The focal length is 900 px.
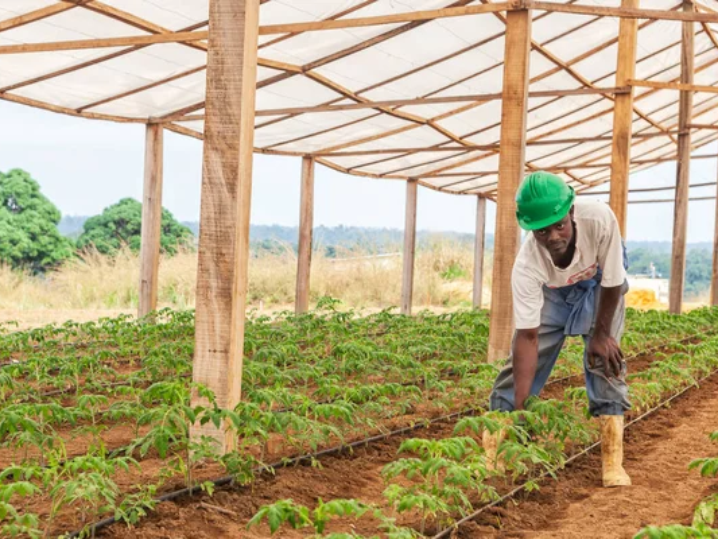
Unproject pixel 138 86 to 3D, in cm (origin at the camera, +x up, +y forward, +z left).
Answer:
(193, 950, 234)

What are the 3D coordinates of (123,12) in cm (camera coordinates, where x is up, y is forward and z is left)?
(218, 761, 200)

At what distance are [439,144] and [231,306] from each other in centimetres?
1006

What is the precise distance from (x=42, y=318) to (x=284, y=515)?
11.3m

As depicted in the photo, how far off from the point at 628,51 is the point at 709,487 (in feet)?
24.2

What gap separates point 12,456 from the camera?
464 cm

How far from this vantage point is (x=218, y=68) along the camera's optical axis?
4.14 metres

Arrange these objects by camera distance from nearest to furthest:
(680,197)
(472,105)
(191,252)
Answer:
(472,105), (680,197), (191,252)

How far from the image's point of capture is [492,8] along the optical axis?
22.9 feet

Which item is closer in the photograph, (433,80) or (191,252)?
(433,80)

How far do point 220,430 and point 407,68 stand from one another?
22.2ft

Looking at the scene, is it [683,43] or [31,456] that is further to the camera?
[683,43]

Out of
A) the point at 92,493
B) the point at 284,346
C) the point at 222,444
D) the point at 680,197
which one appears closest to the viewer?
the point at 92,493

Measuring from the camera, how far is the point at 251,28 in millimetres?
4156

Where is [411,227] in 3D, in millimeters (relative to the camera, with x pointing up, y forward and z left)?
(746, 15797, -923)

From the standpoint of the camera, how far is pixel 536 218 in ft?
12.0

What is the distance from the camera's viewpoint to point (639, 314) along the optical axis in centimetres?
1225

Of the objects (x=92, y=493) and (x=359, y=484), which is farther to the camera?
(x=359, y=484)

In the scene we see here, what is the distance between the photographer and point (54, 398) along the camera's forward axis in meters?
6.09

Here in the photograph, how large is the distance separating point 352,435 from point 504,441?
1.53 metres

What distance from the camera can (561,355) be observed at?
7.28 m

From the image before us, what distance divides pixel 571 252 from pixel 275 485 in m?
1.67

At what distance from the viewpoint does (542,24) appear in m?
10.2
